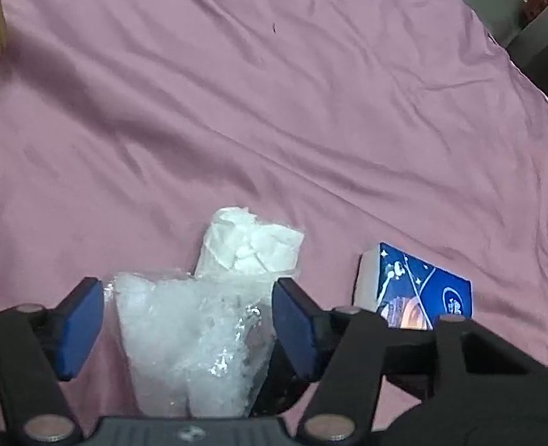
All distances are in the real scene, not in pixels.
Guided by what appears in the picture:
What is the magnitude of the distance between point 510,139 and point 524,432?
353mm

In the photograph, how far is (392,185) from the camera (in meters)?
0.287

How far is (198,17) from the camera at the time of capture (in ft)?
0.927

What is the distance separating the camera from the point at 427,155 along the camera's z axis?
31.6 cm

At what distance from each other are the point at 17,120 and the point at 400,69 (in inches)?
10.83

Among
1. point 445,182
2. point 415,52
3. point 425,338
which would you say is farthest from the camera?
point 415,52

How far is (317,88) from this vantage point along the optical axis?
0.299m

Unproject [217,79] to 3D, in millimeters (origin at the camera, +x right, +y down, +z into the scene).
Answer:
(-31, -82, 267)

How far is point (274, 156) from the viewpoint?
10.04 inches

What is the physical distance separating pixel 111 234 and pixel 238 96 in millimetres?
116

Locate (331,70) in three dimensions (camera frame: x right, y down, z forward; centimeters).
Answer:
(4.1, -10.2, 31.3)

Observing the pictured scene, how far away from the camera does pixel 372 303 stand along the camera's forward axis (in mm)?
222

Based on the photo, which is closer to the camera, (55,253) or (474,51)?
(55,253)

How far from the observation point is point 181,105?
24.0 centimetres

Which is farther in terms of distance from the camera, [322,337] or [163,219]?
[163,219]

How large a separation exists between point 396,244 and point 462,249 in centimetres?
5.9

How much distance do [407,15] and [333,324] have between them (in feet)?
1.184

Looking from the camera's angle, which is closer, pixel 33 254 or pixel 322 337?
pixel 322 337

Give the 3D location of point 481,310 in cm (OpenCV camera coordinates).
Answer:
(13.3, 5.7, 28.2)

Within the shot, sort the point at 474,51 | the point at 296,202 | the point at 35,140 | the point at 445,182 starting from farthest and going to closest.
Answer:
1. the point at 474,51
2. the point at 445,182
3. the point at 296,202
4. the point at 35,140

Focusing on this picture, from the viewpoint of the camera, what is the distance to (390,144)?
0.305m

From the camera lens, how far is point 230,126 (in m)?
0.251

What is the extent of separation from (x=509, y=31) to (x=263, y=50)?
464 mm
